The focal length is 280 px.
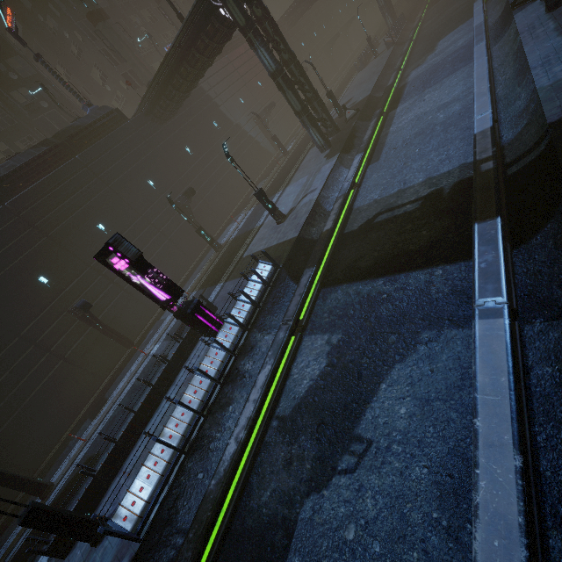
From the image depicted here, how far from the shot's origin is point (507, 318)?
6000mm

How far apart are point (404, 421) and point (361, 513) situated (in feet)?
7.00

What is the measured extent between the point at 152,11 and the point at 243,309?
174ft

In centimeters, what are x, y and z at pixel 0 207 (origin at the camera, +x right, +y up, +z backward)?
(-1796, 469, -1798)

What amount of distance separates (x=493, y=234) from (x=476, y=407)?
4767 mm

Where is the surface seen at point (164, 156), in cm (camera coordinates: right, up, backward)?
(-1105, 1180, -2669)

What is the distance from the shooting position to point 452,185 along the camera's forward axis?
11250 mm

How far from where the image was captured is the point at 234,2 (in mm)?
17328

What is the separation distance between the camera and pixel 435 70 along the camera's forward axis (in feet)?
71.1

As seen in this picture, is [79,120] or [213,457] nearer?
[213,457]

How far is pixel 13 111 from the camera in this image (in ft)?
91.4

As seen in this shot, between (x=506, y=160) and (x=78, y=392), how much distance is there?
87.5 feet

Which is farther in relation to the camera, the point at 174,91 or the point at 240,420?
the point at 174,91

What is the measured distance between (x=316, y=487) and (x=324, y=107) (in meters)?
24.7

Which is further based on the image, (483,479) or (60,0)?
(60,0)

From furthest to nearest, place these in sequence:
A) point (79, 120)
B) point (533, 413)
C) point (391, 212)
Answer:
point (79, 120) → point (391, 212) → point (533, 413)

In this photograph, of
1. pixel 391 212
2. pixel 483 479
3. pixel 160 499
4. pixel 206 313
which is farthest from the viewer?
pixel 391 212

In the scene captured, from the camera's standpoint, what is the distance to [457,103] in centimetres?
1573

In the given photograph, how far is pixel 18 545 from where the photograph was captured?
12523 mm

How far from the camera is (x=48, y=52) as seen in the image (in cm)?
3428

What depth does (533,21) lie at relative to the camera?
1374 cm

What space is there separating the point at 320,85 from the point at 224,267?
152ft

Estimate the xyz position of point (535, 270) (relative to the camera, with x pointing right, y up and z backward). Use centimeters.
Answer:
(620, 27, -685)
